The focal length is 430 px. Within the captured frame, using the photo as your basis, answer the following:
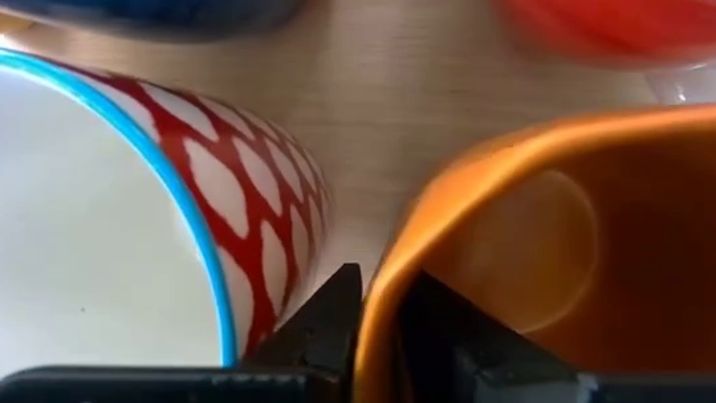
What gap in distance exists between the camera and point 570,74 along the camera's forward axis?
0.463 ft

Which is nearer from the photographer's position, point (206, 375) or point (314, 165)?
point (206, 375)

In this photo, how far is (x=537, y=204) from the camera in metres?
0.139

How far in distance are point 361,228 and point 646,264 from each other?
0.297ft

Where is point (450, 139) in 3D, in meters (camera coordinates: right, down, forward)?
(0.032, -0.021, 0.151)

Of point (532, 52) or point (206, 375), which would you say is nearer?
point (206, 375)

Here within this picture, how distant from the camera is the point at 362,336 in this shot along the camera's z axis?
7.1 centimetres

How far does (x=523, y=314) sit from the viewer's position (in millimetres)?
147

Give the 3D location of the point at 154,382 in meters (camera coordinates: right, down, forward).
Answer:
(-0.016, 0.015, 0.034)

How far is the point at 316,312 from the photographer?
0.251ft

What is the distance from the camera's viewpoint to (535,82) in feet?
0.471

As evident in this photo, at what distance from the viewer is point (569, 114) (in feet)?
0.470

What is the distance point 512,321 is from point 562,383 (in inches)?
4.48

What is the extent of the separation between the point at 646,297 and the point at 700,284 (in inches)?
0.58

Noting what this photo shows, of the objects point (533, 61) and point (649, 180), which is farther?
point (533, 61)

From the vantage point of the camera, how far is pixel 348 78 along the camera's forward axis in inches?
6.08

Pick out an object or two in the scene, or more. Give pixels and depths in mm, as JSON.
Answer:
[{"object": "plain orange ceramic mug", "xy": [582, 244], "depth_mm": 139}]

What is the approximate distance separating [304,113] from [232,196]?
8.1cm
